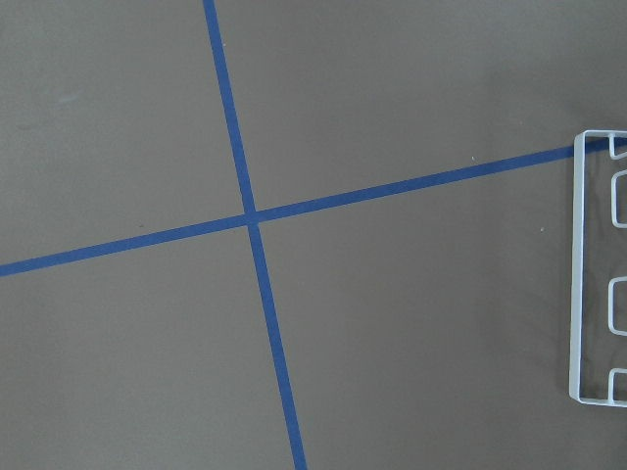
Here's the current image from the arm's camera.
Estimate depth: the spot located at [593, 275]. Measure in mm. 389 mm.
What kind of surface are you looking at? A plain, flat grey surface.
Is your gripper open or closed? I can't tell, because no gripper is clearly visible in the photo.
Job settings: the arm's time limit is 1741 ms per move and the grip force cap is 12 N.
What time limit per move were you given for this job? The time limit is 1741 ms per move.
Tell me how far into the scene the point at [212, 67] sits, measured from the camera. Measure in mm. 409 mm.
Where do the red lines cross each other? The crossing lines are blue, not red.
